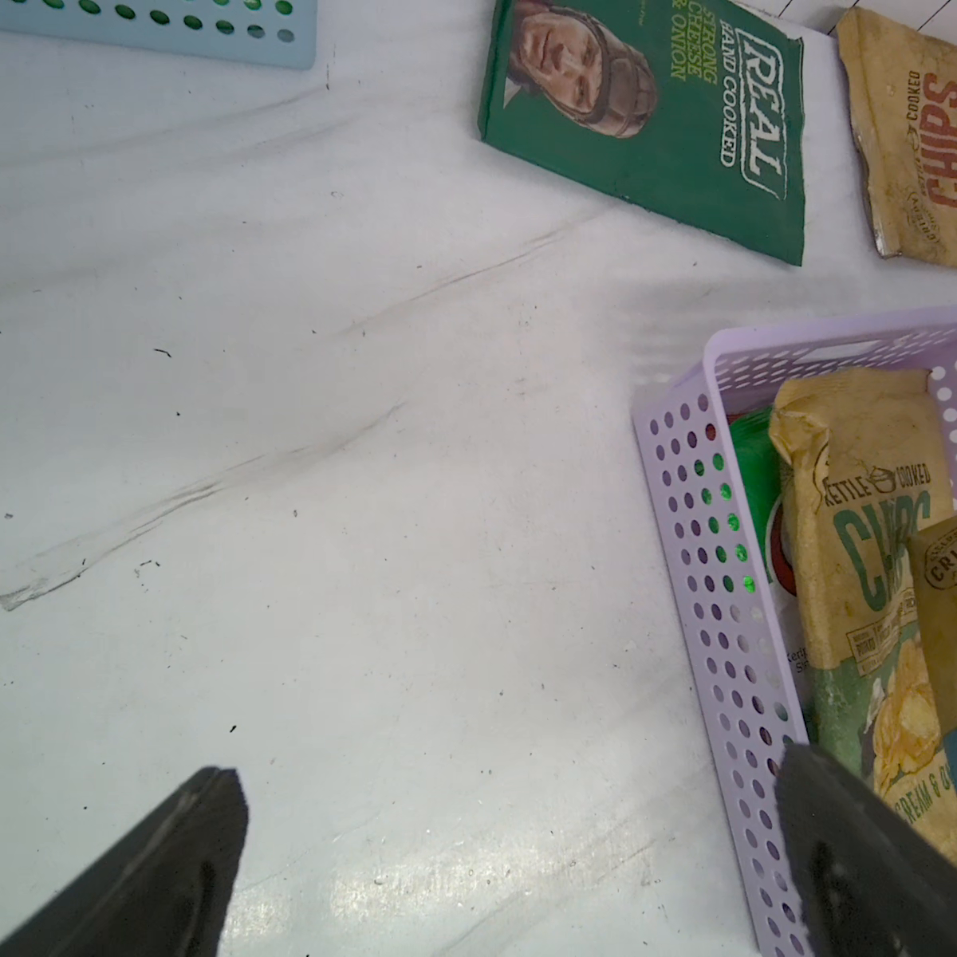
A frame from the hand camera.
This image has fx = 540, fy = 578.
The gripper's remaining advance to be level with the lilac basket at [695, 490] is 197 millimetres.
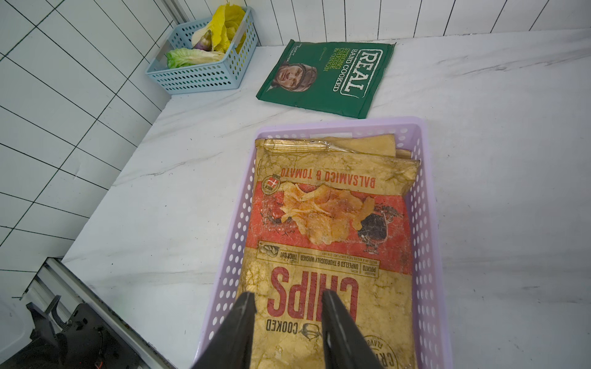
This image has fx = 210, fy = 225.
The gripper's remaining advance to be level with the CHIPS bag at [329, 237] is 151 millimetres.
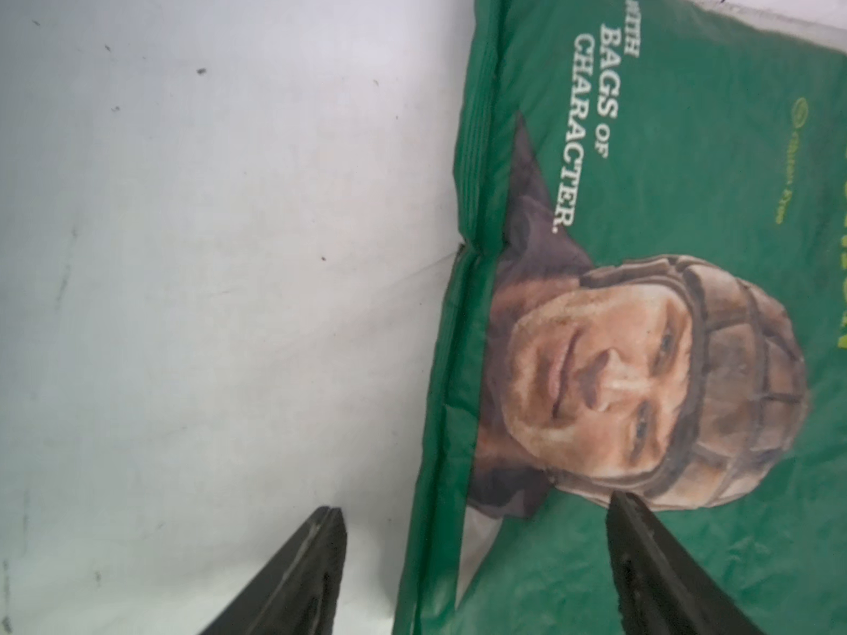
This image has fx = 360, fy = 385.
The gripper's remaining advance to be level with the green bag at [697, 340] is 30 millimetres.
